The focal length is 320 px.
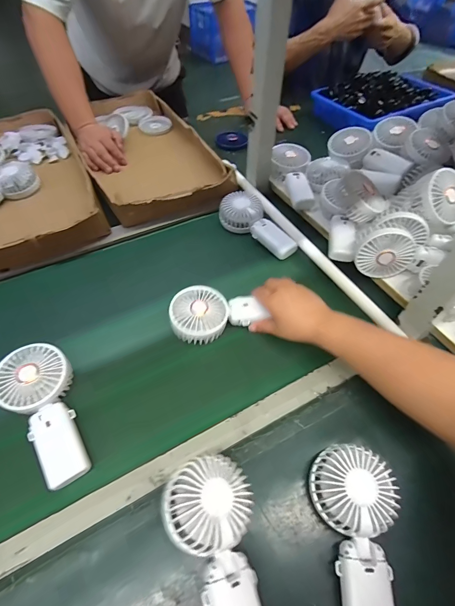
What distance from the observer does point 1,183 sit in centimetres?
66.3

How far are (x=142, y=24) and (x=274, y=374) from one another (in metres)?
0.976

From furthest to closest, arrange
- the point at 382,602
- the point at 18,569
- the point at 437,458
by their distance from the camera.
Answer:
the point at 437,458 > the point at 18,569 > the point at 382,602

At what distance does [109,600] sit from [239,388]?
1.032 feet

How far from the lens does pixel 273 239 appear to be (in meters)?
0.606

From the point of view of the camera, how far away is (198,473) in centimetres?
32.2

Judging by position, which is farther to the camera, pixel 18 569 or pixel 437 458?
pixel 437 458

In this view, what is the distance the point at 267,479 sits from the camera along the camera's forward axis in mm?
378

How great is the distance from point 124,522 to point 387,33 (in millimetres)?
1311

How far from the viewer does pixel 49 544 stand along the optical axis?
33.4cm

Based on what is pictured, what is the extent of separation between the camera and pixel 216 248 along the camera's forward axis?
592mm

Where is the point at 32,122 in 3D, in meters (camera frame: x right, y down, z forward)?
(-0.510, -0.471, 0.828)

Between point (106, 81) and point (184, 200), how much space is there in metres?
0.768

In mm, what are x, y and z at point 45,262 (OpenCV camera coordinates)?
(-337, -74, 586)

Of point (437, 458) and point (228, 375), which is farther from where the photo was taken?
point (228, 375)

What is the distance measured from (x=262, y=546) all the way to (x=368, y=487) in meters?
0.128

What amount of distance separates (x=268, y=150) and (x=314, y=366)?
1.400 ft

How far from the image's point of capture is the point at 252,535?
0.342m

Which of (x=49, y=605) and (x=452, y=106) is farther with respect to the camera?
(x=452, y=106)

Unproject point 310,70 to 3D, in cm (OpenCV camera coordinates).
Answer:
(30.2, -84.4, 115.1)

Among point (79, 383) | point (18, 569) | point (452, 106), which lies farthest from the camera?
point (452, 106)

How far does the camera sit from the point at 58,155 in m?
0.779

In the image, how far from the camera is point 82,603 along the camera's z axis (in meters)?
0.311
